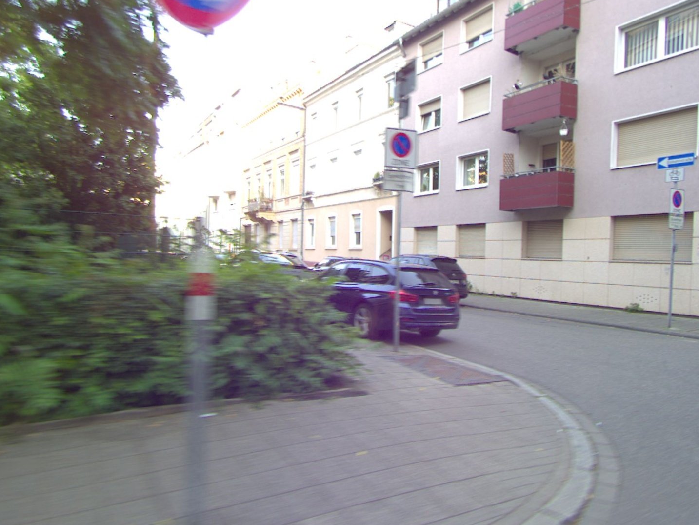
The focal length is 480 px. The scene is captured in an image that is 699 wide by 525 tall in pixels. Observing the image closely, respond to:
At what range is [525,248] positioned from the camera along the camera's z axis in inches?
704

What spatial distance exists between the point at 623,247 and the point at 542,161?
481cm

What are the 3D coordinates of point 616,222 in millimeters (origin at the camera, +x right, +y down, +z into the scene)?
(8177, -1170, 15069)

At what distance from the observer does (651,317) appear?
41.9 feet

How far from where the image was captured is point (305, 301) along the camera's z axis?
506 centimetres

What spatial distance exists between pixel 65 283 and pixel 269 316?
1.80 meters

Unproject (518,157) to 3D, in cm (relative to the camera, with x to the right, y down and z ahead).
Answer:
(620, -370, 1796)

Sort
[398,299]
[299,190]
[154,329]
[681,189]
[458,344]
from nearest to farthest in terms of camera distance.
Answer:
[154,329] → [398,299] → [458,344] → [681,189] → [299,190]

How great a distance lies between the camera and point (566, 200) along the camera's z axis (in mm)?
15958

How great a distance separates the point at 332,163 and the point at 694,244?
2023 cm

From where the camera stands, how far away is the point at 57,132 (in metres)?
12.3

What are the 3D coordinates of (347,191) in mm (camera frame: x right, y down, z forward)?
(-155, -3953, 27896)

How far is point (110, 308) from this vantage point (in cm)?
389

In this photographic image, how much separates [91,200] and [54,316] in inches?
457

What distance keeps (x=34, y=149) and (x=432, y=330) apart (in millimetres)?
14135

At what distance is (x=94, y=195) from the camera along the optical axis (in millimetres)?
14203

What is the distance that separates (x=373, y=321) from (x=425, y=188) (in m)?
15.0

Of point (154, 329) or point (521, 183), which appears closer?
point (154, 329)

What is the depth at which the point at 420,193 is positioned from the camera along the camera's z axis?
22.3 metres

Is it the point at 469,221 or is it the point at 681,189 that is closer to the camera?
the point at 681,189

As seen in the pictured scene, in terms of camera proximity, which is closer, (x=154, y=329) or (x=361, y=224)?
(x=154, y=329)

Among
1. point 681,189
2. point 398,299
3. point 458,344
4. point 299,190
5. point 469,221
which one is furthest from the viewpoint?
point 299,190

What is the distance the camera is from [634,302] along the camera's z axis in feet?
47.2
